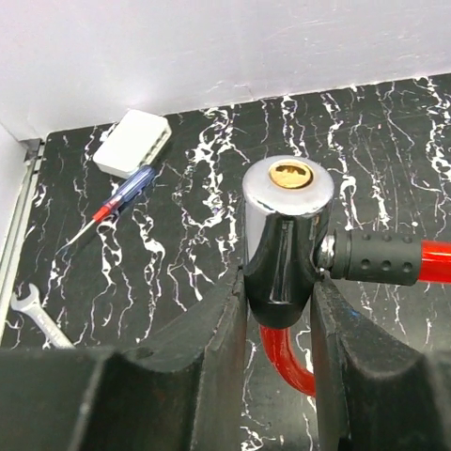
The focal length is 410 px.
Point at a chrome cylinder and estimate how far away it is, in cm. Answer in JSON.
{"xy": [288, 185], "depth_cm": 10.7}
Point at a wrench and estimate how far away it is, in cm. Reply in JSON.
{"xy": [28, 305], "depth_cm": 47.5}
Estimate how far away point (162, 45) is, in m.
0.536
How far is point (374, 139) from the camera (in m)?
0.571
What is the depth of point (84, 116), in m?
0.615
